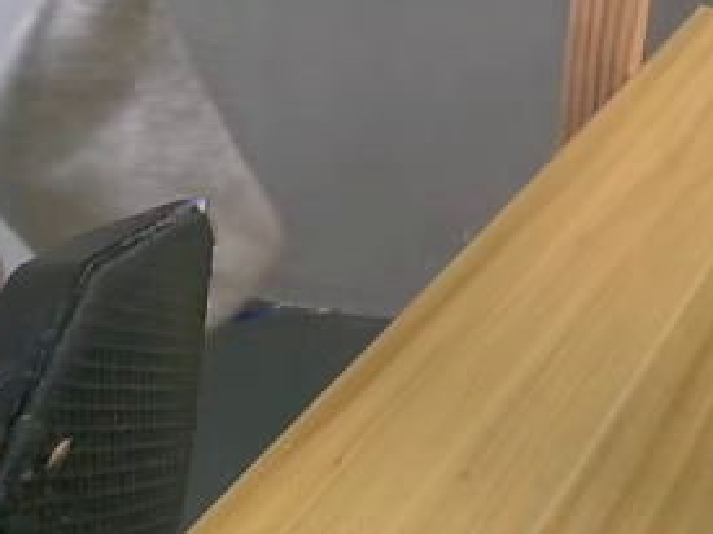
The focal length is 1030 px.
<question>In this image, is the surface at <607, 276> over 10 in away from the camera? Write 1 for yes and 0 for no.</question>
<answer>1</answer>
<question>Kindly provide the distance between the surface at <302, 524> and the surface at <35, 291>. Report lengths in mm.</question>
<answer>~282 mm</answer>
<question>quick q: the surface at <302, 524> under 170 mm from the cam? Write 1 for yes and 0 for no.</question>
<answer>0</answer>
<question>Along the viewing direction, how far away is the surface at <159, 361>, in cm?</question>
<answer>~9.3 cm</answer>
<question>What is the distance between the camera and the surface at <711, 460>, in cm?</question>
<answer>~37.2 cm</answer>
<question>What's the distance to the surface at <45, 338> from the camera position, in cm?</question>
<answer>~7.5 cm</answer>
